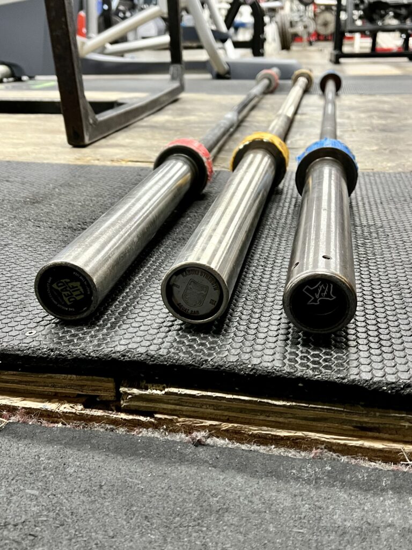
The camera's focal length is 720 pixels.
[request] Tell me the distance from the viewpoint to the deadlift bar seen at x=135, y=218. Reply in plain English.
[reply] The deadlift bar seen at x=135, y=218 is at a depth of 84.6 cm.
